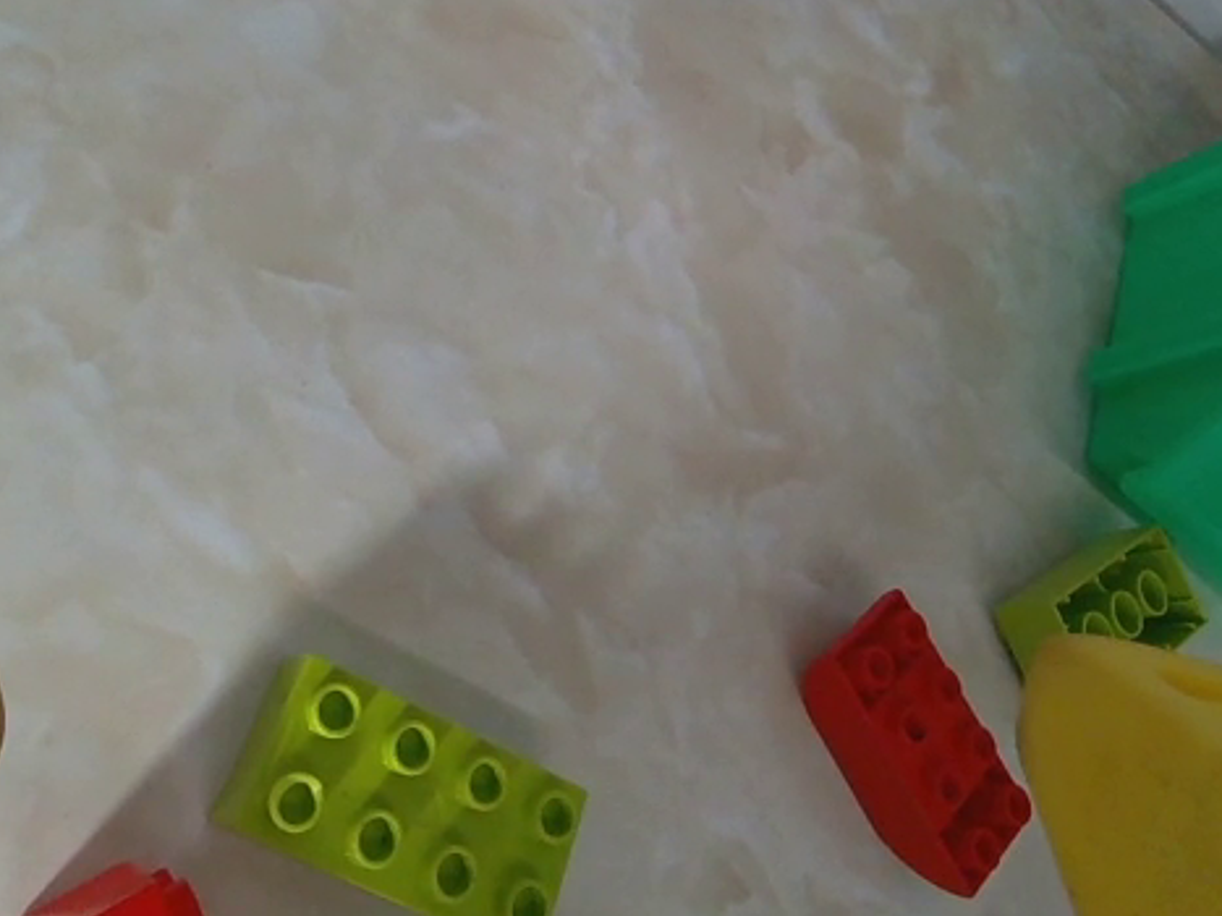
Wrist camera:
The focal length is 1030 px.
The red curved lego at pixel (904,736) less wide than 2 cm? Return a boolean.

false

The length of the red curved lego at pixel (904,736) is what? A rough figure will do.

approximately 6 cm

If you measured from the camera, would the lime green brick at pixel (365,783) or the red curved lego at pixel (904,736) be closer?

the lime green brick

